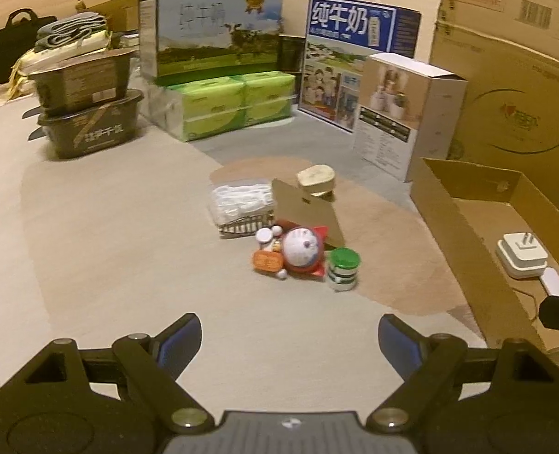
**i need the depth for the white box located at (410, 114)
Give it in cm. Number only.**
47

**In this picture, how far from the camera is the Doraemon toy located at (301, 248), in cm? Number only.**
33

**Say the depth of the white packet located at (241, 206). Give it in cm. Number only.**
40

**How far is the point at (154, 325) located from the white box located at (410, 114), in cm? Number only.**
44

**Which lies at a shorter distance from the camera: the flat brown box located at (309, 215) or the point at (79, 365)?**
point at (79, 365)

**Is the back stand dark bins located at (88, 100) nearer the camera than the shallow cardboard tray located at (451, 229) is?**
No.

